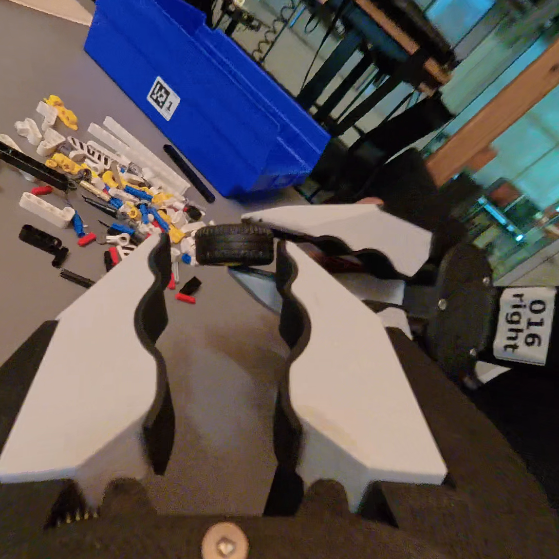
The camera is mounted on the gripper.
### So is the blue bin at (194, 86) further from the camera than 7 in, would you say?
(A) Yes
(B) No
A

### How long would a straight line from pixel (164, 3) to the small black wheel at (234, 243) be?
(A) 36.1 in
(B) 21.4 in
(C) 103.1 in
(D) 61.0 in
B

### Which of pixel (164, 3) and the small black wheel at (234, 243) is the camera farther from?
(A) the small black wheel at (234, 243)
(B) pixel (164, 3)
B

